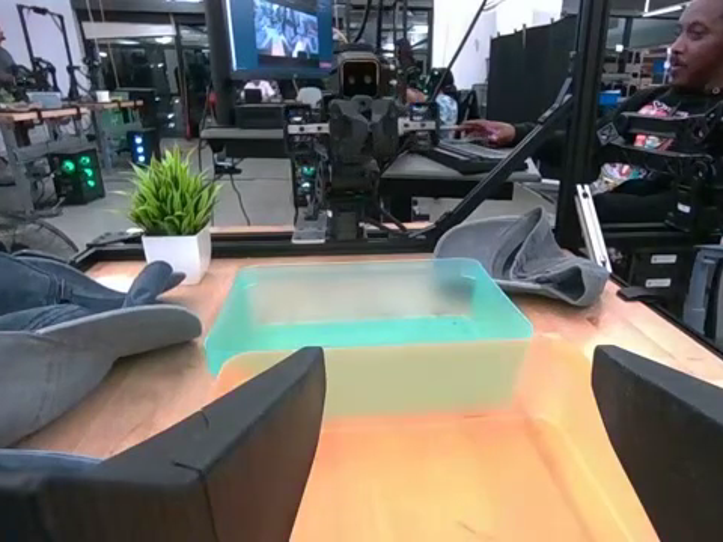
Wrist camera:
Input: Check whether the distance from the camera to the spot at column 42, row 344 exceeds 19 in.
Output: No.
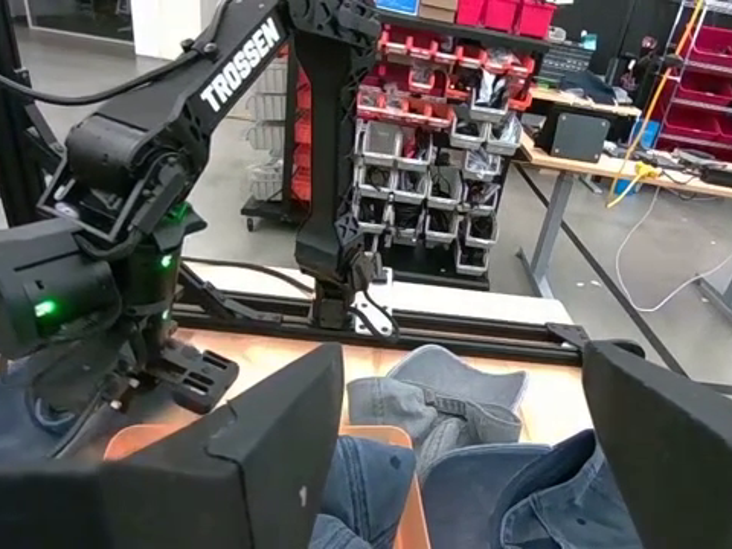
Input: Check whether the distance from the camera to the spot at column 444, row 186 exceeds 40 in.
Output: Yes.
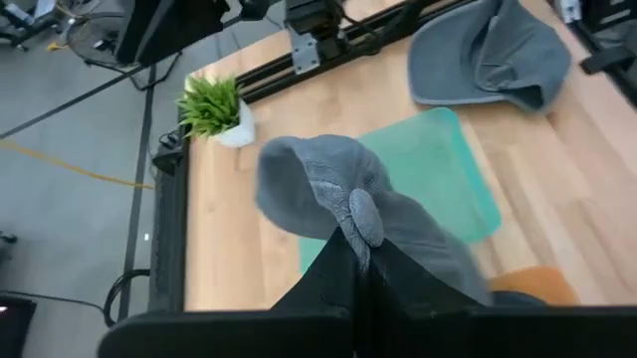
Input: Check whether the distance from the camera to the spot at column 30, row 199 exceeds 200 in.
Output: No.
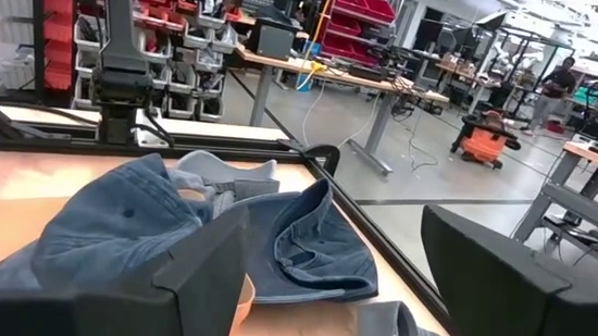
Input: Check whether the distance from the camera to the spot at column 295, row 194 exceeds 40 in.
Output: No.
